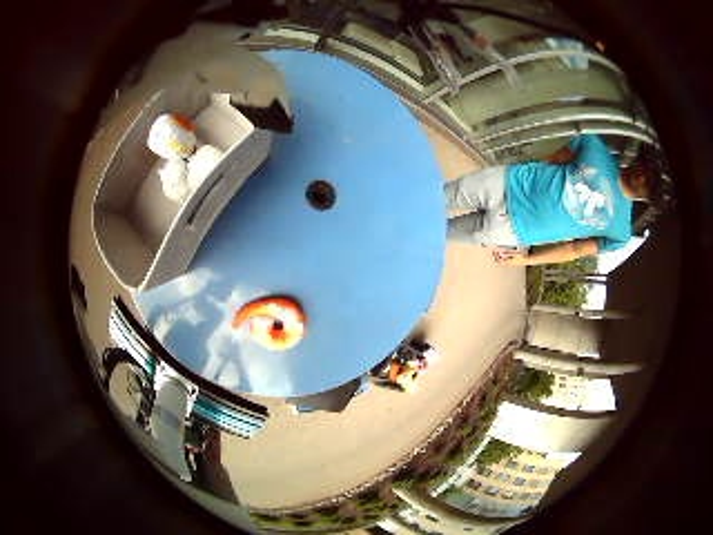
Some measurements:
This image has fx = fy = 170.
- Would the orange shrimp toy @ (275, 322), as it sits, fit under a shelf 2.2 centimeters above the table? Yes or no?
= no
